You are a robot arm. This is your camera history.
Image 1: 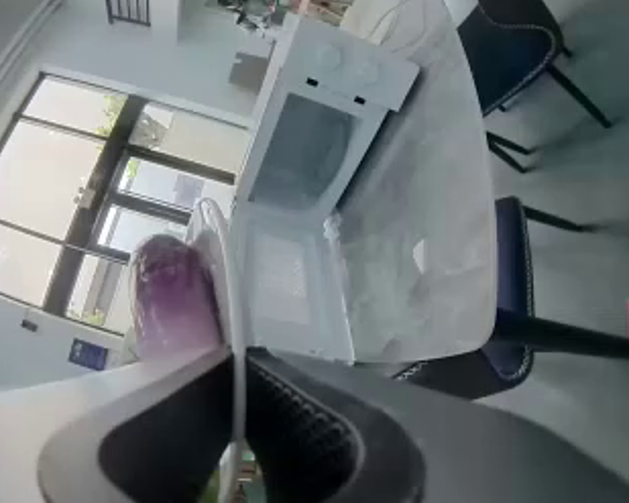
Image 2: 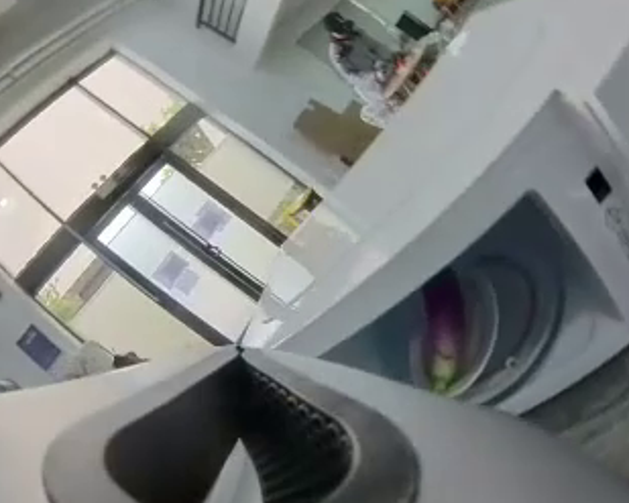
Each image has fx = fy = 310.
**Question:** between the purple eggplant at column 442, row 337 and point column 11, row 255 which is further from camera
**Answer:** point column 11, row 255

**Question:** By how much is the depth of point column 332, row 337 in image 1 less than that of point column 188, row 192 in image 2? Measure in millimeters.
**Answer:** 2963 mm

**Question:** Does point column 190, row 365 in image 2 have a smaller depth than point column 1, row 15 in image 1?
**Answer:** yes

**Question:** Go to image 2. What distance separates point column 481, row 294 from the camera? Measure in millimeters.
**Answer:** 377 mm

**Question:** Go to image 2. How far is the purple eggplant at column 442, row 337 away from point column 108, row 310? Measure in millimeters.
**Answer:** 3621 mm

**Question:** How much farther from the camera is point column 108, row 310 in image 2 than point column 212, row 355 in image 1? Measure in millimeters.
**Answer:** 2883 mm

